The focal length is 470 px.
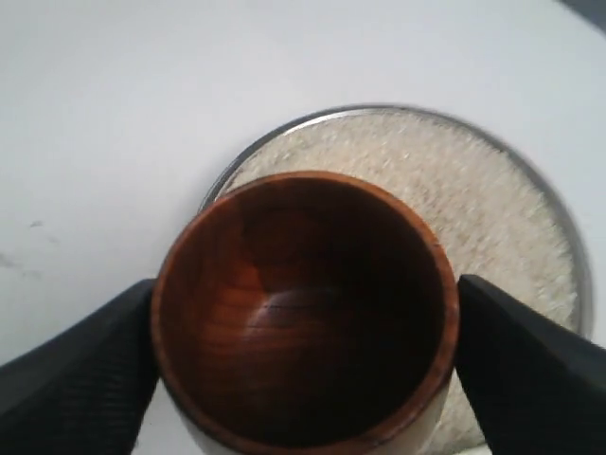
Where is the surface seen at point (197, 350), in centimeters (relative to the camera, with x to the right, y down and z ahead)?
(-2.9, 3.8, 12.7)

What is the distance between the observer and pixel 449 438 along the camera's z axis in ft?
0.73

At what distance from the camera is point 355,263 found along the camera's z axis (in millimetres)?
144

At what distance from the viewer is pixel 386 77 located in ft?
1.36

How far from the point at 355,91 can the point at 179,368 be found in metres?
0.34

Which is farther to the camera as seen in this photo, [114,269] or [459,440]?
[114,269]

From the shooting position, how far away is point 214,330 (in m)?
0.14

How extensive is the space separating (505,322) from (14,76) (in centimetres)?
48.5

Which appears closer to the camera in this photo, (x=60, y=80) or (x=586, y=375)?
(x=586, y=375)

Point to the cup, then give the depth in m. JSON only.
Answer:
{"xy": [303, 307], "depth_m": 0.154}

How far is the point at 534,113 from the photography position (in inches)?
14.98

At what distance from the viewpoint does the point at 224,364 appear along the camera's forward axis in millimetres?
134

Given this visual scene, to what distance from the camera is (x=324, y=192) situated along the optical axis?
0.13 m

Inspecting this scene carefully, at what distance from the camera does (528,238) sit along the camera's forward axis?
0.28 m

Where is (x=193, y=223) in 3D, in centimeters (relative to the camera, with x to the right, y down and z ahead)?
(-2.7, 0.4, 11.7)

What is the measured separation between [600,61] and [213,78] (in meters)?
0.34

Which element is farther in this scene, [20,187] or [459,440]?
[20,187]

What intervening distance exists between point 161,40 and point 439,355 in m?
0.45
